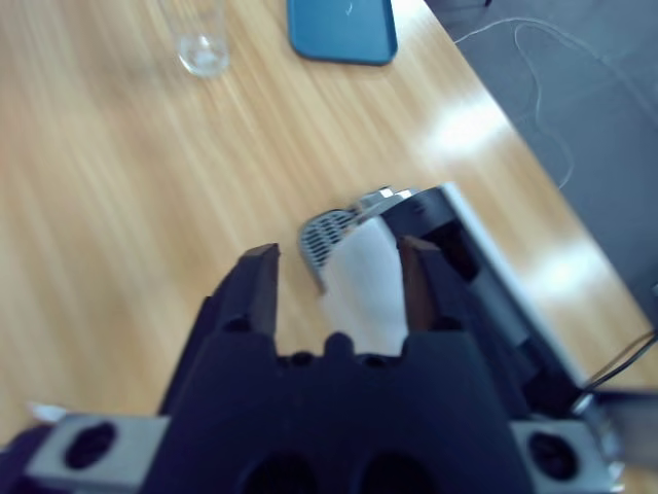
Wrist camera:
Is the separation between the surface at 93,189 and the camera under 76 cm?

yes

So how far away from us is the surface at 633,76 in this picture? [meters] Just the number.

1.782

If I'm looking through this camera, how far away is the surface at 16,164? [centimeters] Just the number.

35.4

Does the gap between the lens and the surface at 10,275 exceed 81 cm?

no

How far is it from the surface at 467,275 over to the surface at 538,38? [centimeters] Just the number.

226.4

